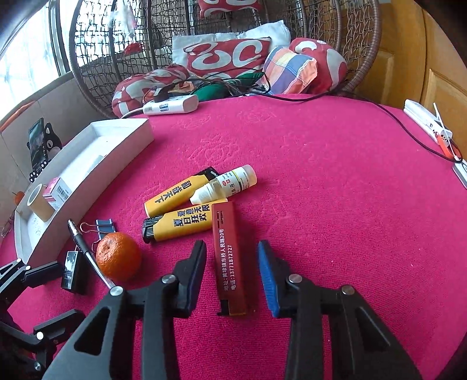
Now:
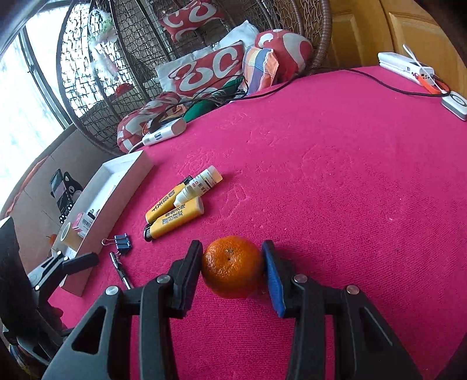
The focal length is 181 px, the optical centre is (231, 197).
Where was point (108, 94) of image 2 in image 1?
[117, 50]
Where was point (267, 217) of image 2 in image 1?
[313, 244]
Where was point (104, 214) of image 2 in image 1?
[85, 187]
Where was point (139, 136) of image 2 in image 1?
[138, 102]
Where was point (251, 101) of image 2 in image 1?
[278, 102]
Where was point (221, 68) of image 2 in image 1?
[241, 58]
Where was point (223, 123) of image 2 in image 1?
[246, 116]
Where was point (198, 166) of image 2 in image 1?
[217, 157]
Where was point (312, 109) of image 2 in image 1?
[347, 135]
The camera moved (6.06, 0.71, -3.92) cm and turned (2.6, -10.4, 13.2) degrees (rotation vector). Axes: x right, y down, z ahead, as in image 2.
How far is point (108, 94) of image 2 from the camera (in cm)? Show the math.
Match in image 1: (117, 50)
Lens distortion: too large to triangulate
Depth ≈ 59.4 cm
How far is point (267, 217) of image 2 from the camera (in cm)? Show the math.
Match in image 1: (313, 244)
Lens distortion: too large to triangulate
Depth ≈ 14.8 cm
